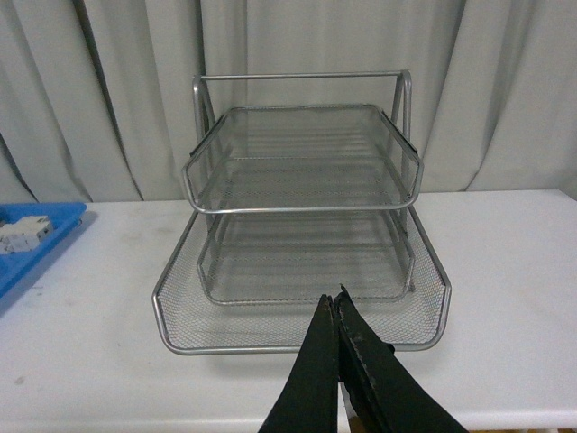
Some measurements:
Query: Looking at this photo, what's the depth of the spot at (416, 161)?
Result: Around 39.1 centimeters
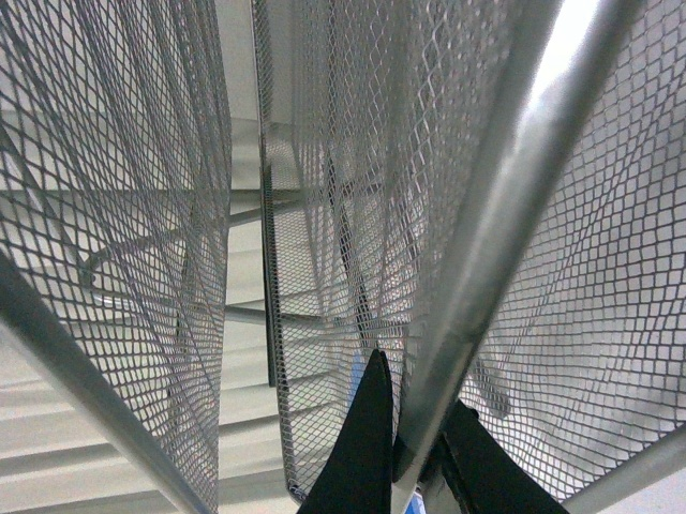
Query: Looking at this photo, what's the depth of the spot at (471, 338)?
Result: Around 6.9 centimeters
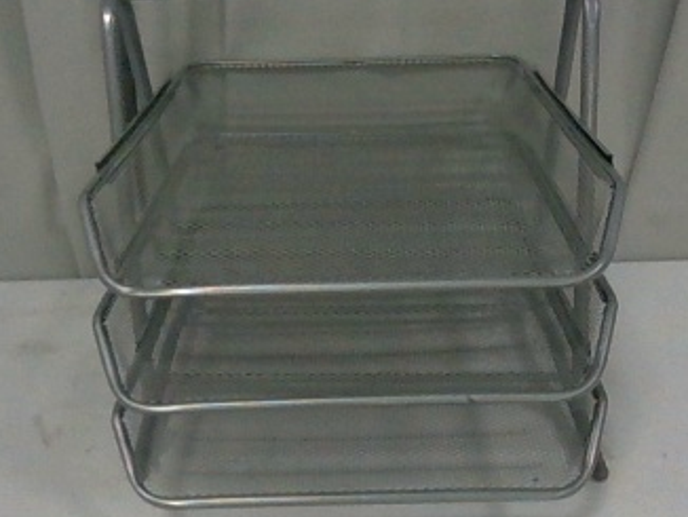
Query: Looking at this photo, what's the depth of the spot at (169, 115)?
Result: Around 64.4 centimeters
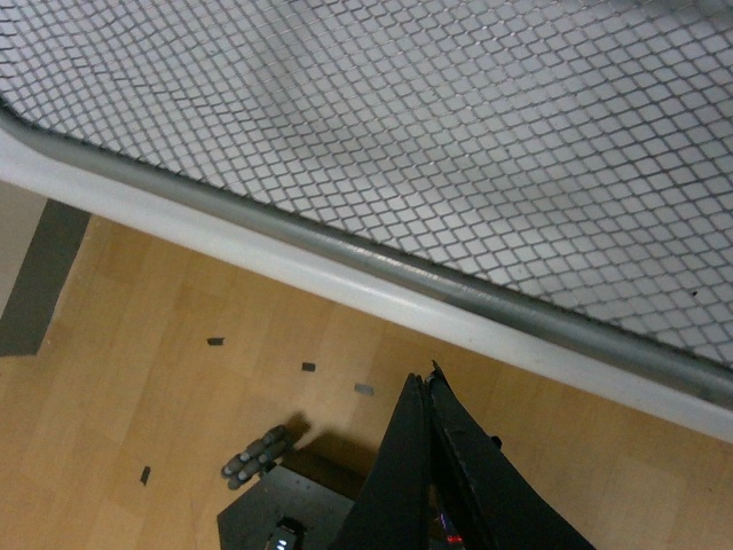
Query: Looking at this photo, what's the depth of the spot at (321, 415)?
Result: Around 97.0 centimeters
